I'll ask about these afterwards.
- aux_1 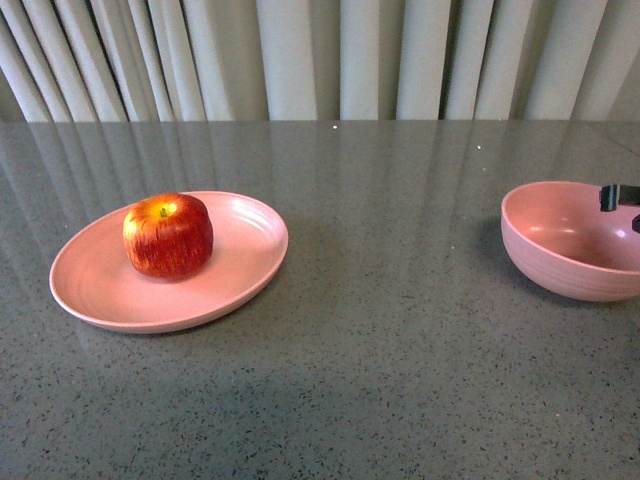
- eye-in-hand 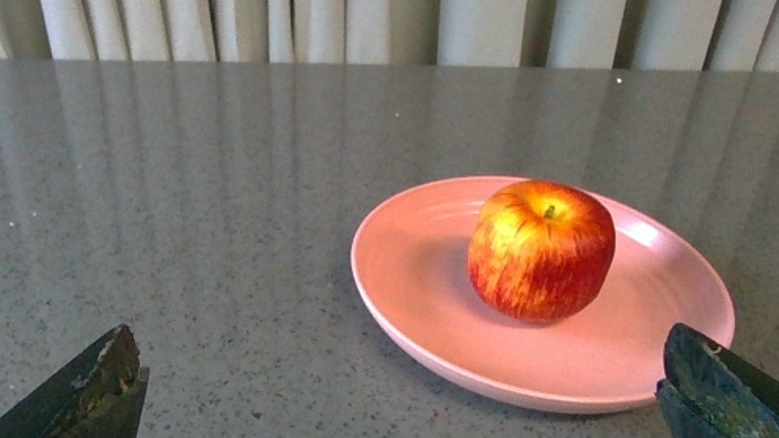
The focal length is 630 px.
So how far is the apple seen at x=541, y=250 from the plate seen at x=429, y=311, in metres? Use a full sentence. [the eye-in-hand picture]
The straight-line distance between the apple seen at x=541, y=250 and the plate seen at x=429, y=311 is 0.074 m.
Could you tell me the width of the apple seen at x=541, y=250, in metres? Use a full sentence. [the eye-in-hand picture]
In reality, the apple seen at x=541, y=250 is 0.066 m wide.
